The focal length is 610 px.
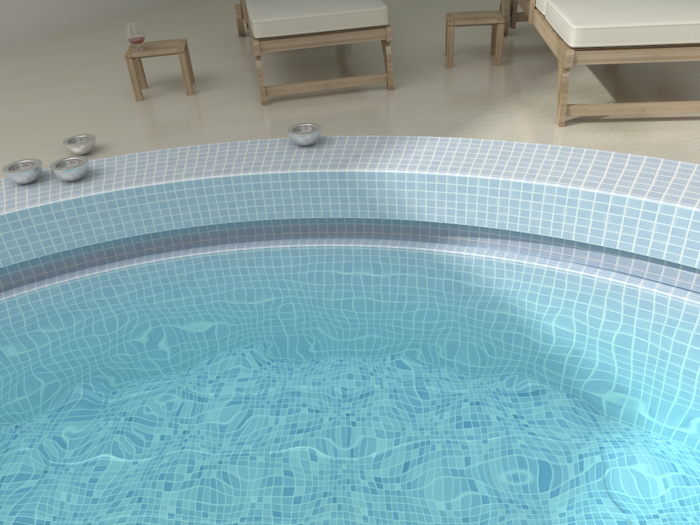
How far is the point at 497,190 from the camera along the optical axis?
2.16m

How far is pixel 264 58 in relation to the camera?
4.06 meters

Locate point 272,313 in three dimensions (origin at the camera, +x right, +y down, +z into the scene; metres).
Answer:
(-0.27, 0.18, 2.11)

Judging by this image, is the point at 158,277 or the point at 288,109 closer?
the point at 158,277

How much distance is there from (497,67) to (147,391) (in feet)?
8.98

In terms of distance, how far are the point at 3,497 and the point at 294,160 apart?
57.6 inches

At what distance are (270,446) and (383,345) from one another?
0.50 m

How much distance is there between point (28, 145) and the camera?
2929 mm

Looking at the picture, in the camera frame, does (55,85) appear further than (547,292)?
Yes

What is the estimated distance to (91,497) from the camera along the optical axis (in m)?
1.52

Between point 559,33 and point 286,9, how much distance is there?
1359mm

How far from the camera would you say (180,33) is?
4.91 m

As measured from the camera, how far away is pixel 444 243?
2.43m

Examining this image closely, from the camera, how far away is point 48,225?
2234mm

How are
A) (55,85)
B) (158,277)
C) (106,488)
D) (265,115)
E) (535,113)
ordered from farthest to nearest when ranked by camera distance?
(55,85)
(265,115)
(535,113)
(158,277)
(106,488)

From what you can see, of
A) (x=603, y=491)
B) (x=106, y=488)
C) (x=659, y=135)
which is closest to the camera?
(x=603, y=491)

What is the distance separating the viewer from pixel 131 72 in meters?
3.34

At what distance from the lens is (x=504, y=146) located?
7.75ft

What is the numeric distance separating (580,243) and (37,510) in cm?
191

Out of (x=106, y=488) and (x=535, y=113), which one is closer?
(x=106, y=488)

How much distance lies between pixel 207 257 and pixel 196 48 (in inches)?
101

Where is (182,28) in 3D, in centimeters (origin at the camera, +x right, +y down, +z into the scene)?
(-140, -196, 507)

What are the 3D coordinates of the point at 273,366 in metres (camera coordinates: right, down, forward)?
(-0.24, 0.32, 1.89)
